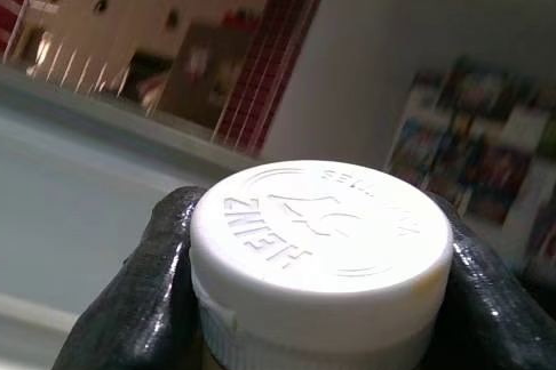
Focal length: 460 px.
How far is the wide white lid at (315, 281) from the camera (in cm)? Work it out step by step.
Physical size ~ 3.3 cm
Edges: (193, 281), (445, 281)
Size in pixels = 445 - 193 = 252 px
Depth = focal length * physical size / size in pixels = 460 * 3.3 / 252 = 6.0 cm
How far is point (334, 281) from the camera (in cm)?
5.5
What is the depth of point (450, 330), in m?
0.06
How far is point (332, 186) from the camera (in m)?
0.07
